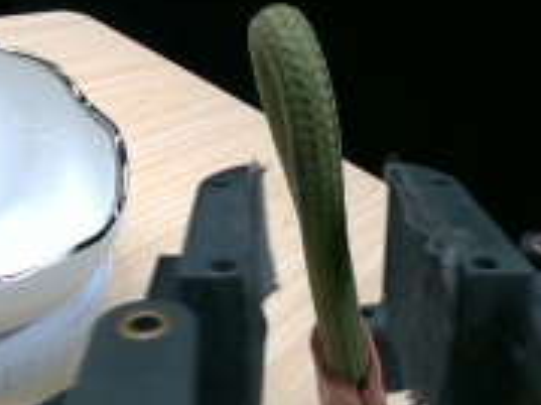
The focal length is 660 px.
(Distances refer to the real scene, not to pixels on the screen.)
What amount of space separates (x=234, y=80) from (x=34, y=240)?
0.96 meters

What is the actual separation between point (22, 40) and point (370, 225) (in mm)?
339

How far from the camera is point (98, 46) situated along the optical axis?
1.951ft

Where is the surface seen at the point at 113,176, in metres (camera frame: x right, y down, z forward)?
(-0.069, -0.011, 0.286)

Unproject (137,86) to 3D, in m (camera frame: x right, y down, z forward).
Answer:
(-0.112, -0.098, 0.549)

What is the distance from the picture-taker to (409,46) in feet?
3.34

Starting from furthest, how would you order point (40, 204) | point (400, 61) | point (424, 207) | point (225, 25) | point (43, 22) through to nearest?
1. point (225, 25)
2. point (400, 61)
3. point (43, 22)
4. point (40, 204)
5. point (424, 207)

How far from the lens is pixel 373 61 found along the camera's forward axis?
106.2cm

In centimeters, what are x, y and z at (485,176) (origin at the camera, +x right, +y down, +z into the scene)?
(33.0, -4.1, 101.0)

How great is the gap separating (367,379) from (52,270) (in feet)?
0.50

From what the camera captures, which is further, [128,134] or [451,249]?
[128,134]

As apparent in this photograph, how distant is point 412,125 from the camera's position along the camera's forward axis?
3.456 feet

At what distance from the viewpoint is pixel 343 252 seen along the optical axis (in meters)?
0.10

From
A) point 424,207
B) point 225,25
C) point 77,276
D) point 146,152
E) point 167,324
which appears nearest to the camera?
point 167,324

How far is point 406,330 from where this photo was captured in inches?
3.91

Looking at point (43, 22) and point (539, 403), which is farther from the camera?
point (43, 22)

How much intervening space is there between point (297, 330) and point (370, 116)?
784 millimetres

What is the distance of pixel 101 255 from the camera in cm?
26.7

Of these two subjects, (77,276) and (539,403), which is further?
(77,276)

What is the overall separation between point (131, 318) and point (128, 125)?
43.5 cm

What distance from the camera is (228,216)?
0.283 feet

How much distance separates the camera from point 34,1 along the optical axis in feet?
4.50

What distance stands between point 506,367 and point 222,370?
0.03 metres
